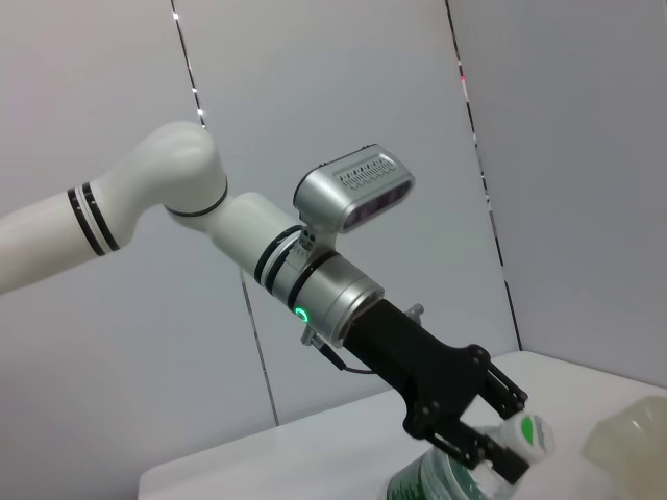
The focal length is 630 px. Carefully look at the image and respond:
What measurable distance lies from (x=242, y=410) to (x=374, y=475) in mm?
295

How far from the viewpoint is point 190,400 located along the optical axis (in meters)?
0.895

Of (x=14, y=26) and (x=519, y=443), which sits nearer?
(x=519, y=443)

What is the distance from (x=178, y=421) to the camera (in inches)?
35.10

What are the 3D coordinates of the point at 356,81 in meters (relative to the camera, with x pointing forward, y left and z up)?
(0.940, -0.025, 0.253)

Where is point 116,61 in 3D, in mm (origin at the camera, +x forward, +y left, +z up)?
(857, 302, 255)

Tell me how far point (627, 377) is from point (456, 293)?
0.923 ft

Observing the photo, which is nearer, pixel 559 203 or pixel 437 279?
pixel 559 203

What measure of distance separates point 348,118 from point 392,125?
0.069 metres

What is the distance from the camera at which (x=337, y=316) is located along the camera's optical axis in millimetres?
482

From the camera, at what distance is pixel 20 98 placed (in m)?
0.829

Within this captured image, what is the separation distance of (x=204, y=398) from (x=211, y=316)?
11.7 cm

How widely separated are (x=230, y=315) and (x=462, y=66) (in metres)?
0.516

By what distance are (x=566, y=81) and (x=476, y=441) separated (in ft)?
1.613

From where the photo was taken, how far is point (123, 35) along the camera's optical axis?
85.8 centimetres

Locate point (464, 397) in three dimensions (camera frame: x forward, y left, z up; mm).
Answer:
(455, -89, -105)

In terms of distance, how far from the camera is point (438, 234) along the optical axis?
3.225ft

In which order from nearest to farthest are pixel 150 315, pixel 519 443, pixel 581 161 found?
pixel 519 443, pixel 581 161, pixel 150 315

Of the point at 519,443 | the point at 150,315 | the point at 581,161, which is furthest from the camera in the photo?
the point at 150,315

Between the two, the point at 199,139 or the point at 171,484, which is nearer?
the point at 199,139

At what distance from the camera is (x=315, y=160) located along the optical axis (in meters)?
0.929

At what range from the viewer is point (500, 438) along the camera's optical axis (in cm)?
44.8

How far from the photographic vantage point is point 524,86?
83.5cm
